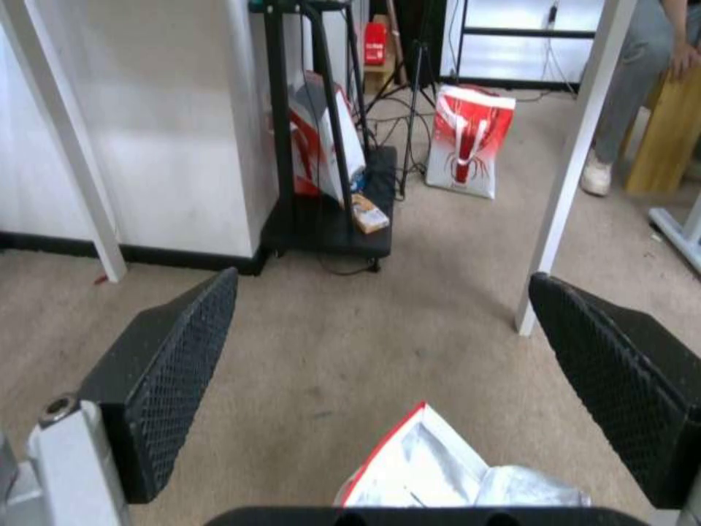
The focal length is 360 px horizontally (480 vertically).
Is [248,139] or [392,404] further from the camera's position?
[248,139]

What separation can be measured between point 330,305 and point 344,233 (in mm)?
207

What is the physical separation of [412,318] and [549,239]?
1.250ft

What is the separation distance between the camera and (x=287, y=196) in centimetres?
113.7

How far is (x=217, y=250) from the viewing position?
1.12 metres

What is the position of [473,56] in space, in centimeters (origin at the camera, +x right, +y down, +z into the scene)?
(91.4, -115.9, 263.2)

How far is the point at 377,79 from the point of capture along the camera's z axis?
2473 mm

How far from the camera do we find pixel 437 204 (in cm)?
147.0

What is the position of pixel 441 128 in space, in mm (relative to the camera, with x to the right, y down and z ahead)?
(370, -413, 1450)

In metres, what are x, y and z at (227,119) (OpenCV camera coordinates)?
(-0.327, -0.285, 0.932)

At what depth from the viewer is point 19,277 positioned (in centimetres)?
112.2

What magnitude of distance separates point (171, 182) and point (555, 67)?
271.6 cm

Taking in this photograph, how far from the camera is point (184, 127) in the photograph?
0.96 metres

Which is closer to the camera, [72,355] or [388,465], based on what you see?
[388,465]

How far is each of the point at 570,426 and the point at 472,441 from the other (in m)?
0.23

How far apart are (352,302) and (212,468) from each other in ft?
1.64

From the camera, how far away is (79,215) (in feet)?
3.72

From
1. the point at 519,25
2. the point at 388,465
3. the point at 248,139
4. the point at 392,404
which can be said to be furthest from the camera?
the point at 519,25

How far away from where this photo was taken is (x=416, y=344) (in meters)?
0.95

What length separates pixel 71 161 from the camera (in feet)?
3.07

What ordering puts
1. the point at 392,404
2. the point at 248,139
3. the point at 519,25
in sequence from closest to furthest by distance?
1. the point at 392,404
2. the point at 248,139
3. the point at 519,25

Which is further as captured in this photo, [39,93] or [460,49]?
[460,49]

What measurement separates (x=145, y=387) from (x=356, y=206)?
3.832 ft
